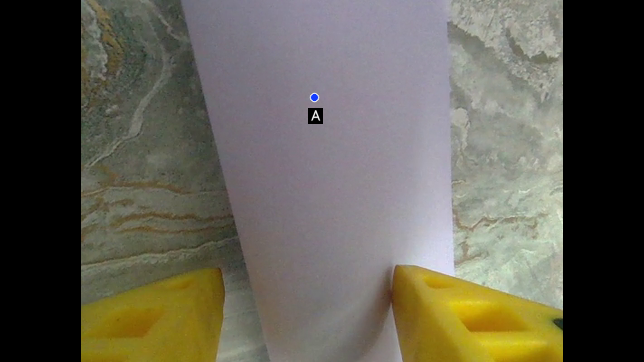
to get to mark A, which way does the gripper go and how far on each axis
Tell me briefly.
Approximately 2 millimetres right, 48 millimetres up and 11 millimetres forward.
